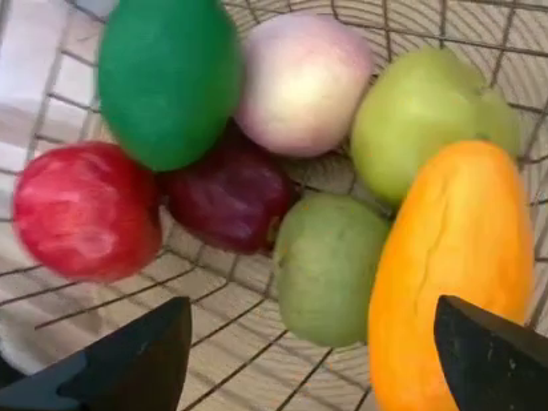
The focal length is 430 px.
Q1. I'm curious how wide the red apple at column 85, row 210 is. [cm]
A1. Around 7.1 cm across.

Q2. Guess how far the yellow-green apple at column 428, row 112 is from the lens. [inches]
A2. It's 7.1 in away.

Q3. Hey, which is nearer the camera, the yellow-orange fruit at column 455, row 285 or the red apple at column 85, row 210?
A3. The yellow-orange fruit is nearer.

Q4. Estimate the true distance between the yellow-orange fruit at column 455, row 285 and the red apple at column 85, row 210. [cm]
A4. roughly 16.8 cm

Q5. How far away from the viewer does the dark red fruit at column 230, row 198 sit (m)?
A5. Estimated at 0.227 m.

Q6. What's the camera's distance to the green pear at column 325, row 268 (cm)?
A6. Roughly 19.9 cm from the viewpoint.

